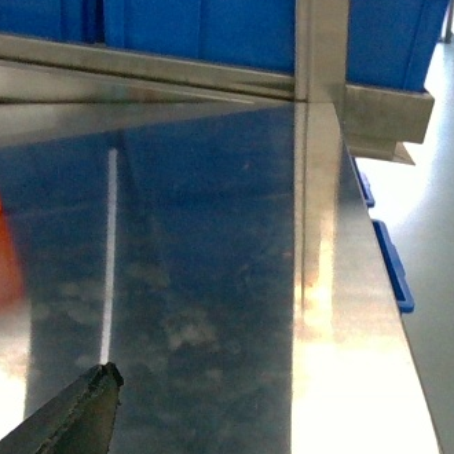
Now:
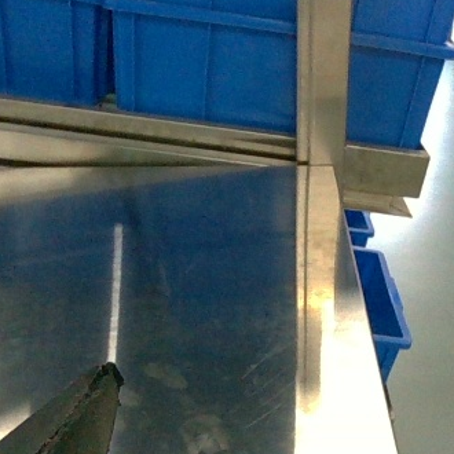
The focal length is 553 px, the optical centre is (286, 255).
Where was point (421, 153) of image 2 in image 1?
[425, 96]
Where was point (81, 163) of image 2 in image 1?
[68, 100]
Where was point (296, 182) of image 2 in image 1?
[295, 121]
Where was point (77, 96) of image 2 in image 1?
[64, 33]
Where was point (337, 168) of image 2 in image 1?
[338, 107]
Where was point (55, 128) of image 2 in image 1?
[40, 65]
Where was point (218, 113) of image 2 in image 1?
[212, 52]
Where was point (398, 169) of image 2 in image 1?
[401, 112]
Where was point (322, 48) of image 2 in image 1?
out of view
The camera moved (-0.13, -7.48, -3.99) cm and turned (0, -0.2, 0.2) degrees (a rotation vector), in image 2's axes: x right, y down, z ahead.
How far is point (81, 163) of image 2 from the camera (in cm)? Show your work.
Match in image 1: (68, 100)
Lens distortion: small
Without the rotation = (68, 100) rotated by (0, 0.2, -0.2) degrees = (70, 101)
Shift in y = 101 - 163 = -62 px
Pixels from centre = 101 - 255 = -154 px
Depth = (focal length * move down - pixels from centre * move ahead) / shift = (553 * (-7.48) - (-154) * (-3.99)) / (-62) = (-4136.44 - 614.46) / (-62) = -4750.9 / (-62) = 76.6 cm
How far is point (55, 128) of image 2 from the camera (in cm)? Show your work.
Match in image 1: (40, 65)
Lens distortion: small
Without the rotation = (40, 65) rotated by (0, 0.2, -0.2) degrees = (42, 66)
Shift in y = 66 - 128 = -62 px
Pixels from centre = 66 - 255 = -189 px
Depth = (focal length * move down - pixels from centre * move ahead) / shift = (553 * (-7.48) - (-189) * (-3.99)) / (-62) = (-4136.44 - 754.11) / (-62) = -4890.55 / (-62) = 78.9 cm
